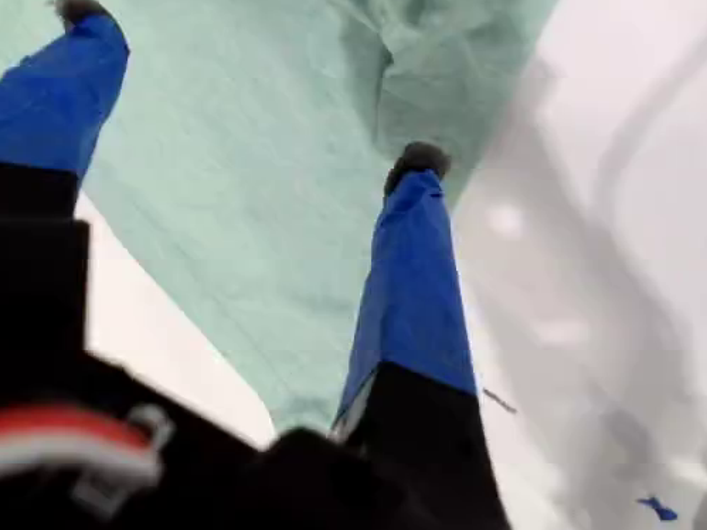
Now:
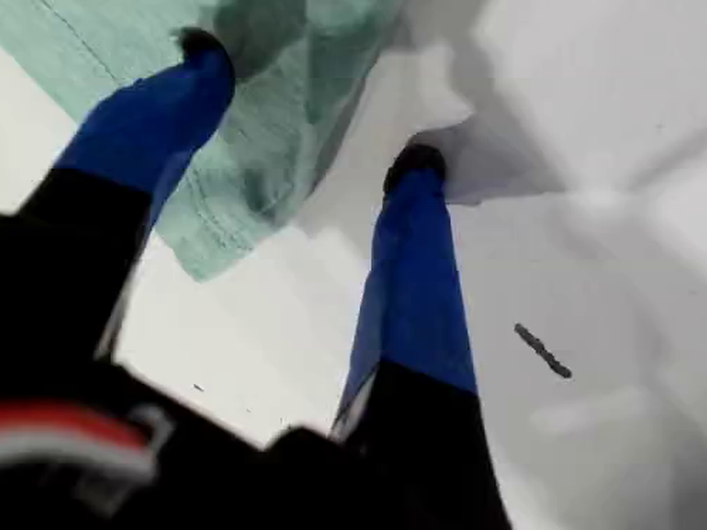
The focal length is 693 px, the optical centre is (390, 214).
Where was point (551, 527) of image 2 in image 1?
[547, 481]
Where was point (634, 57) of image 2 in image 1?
[490, 182]
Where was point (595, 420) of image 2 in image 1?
[541, 384]
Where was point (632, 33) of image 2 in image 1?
[486, 172]
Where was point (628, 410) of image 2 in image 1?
[554, 371]
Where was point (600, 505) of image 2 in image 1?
[566, 450]
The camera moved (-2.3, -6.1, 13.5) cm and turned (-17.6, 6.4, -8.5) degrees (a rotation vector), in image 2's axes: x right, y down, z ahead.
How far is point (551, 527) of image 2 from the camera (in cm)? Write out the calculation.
Match in image 1: (547, 481)
Lens distortion: small
Without the rotation = (547, 481) rotated by (17.6, -6.4, 8.5) degrees = (437, 267)
Disparity in y = 267 − 527 = -260 px
Pixels from centre = 267 − 214 = 53 px
Depth = (focal length × move down − pixels from centre × move ahead) ÷ disparity = (693 × (-6.1) − 53 × 13.5) ÷ (-260) = (-4227.3 − 715.5) ÷ (-260) = -4942.8 ÷ (-260) = 19.0 cm
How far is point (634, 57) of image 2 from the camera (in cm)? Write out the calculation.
Match in image 1: (490, 182)
Lens distortion: small
Without the rotation = (490, 182) rotated by (17.6, -6.4, 8.5) degrees = (436, -29)
Disparity in x = 436 − 634 = -198 px
Pixels from centre = 436 − 390 = 46 px
Depth = (focal length × move right − pixels from centre × move ahead) ÷ disparity = (693 × (-2.3) − 46 × 13.5) ÷ (-198) = (-1593.9 − 621) ÷ (-198) = -2214.9 ÷ (-198) = 11.2 cm
